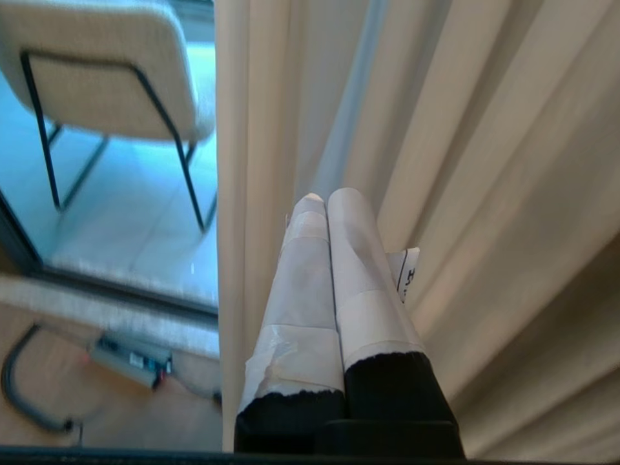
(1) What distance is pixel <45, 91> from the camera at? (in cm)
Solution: 120.5 centimeters
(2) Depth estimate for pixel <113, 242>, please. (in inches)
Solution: 62.1 inches
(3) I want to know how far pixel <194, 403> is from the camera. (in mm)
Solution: 1220 millimeters
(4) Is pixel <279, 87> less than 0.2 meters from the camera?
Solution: no
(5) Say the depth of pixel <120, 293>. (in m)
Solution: 1.413 meters
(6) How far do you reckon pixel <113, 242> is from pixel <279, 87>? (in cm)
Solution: 137.8 centimeters
